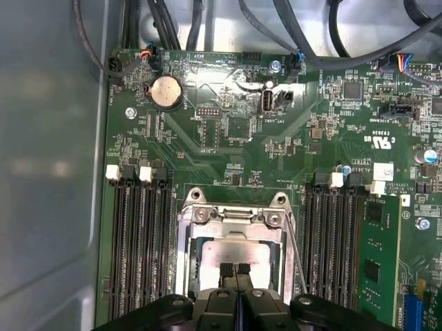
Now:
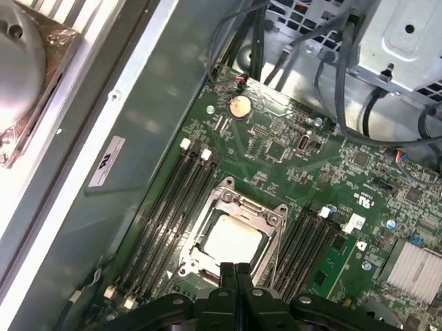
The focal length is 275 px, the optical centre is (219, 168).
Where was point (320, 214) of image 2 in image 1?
[332, 184]
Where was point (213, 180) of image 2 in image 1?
[174, 202]
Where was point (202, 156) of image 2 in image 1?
[142, 178]
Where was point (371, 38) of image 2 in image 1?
out of view
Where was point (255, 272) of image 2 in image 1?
[282, 297]
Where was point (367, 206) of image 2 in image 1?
[388, 146]
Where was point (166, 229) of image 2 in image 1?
[141, 292]
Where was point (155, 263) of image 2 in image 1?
out of view
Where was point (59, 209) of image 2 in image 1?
out of view
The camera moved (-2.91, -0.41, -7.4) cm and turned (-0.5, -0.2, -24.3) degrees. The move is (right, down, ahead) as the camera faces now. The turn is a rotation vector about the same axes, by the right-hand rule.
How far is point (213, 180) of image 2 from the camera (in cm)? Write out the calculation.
Match in image 1: (174, 202)
Lens distortion: small
Without the rotation = (174, 202) rotated by (0.5, 0.2, 24.3) degrees = (166, 178)
Parallax in x = 166 − 213 = -47 px
Pixels from centre = 166 − 219 = -53 px
Depth = (focal length × move right − pixels from centre × move ahead) ÷ parallax = (275 × (-2.91) − (-53) × (-7.4)) ÷ (-47) = (-800.25 − 392.2) ÷ (-47) = -1192.45 ÷ (-47) = 25.4 cm
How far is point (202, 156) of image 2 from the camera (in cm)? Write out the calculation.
Match in image 1: (142, 178)
Lens distortion: small
Without the rotation = (142, 178) rotated by (0.5, 0.2, 24.3) degrees = (146, 143)
Parallax in x = 146 − 202 = -56 px
Pixels from centre = 146 − 219 = -73 px
Depth = (focal length × move right − pixels from centre × move ahead) ÷ parallax = (275 × (-2.91) − (-73) × (-7.4)) ÷ (-56) = (-800.25 − 540.2) ÷ (-56) = -1340.45 ÷ (-56) = 23.9 cm
